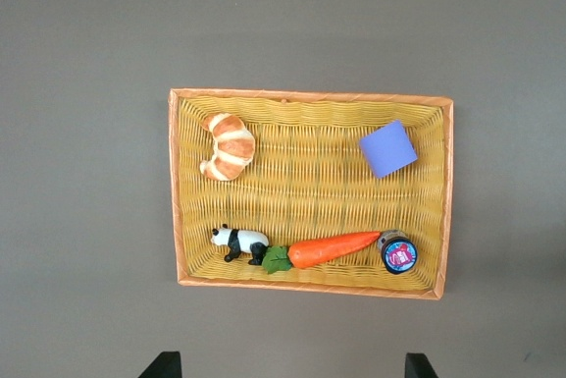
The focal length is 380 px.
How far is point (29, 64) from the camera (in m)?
0.592
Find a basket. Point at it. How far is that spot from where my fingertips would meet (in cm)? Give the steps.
Where the fingertips would meet: pixel (293, 375), depth ~ 16.4 cm
Basket: pixel (308, 186), depth ~ 59.4 cm
Ahead = object depth - fingertip depth = 59.4 - 16.4 = 43.0 cm
Right of the fingertips ~ -0.3 cm
Down from the fingertips ~ -13.4 cm
Distance = sqrt(ahead**2 + right**2 + down**2) = sqrt(43.0**2 + (-0.3)**2 + (-13.4)**2) = 45.0 cm
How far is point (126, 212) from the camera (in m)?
0.619
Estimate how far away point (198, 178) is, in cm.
58.8
